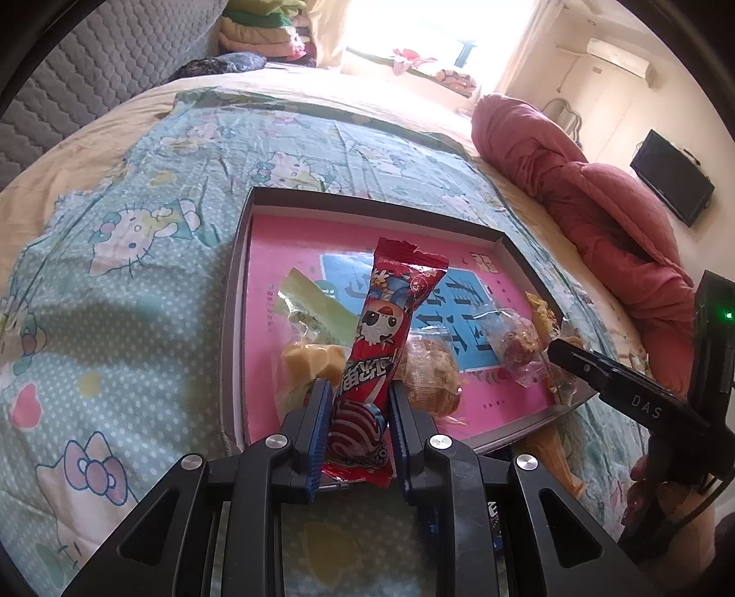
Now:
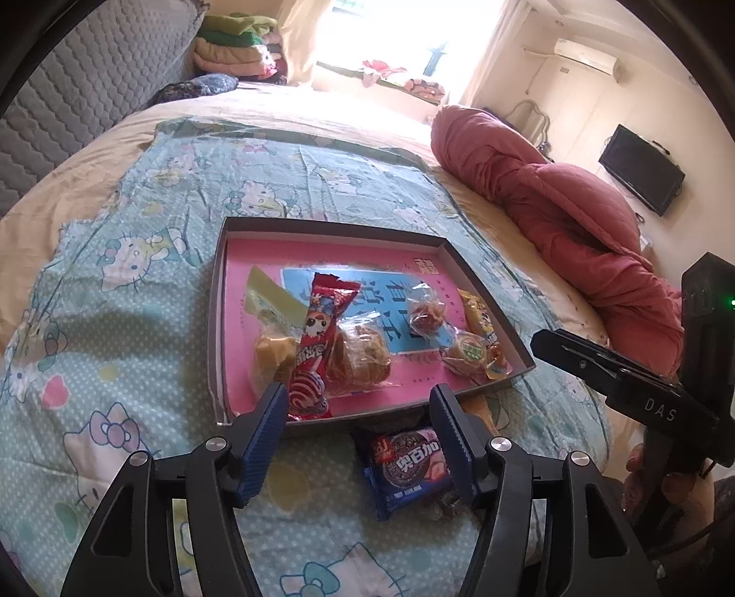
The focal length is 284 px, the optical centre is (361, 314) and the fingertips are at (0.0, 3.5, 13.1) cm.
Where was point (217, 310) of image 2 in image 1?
[237, 303]
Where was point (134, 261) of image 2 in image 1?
[133, 237]
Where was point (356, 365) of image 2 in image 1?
[421, 388]
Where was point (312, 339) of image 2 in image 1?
[372, 348]
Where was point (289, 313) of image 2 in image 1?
[332, 318]
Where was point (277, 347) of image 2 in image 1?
[312, 352]
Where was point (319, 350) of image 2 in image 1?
[381, 366]
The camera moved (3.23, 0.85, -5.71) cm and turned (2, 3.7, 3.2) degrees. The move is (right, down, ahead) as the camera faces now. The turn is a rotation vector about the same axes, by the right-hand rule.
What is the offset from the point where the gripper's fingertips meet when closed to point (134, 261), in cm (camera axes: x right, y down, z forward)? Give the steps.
In image 1: (133, 237)
Lens distortion: too large to triangulate
Estimated depth ≈ 21.2 cm
Right of the camera ≈ -22.7 cm
Down from the camera ≈ -5.4 cm
From the fingertips = (right, down, depth) − fingertips = (-22.7, -5.4, 21.2) − (0.0, 3.5, 13.1) = (-22.7, -8.9, 8.1) cm
Is that point where the fingertips would close? no
